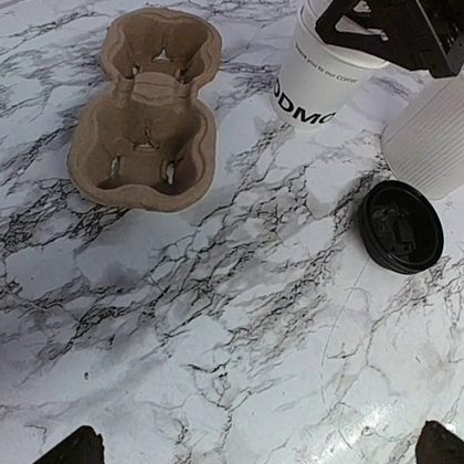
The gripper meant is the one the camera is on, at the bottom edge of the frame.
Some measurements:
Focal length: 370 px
Which side would I find the lid at pixel 399,223 on relative to my fingers, left or right? Answer: Right
Which side would I find the brown pulp cup carrier at pixel 144,143 on relative to my fingers, left or right? Answer: Left
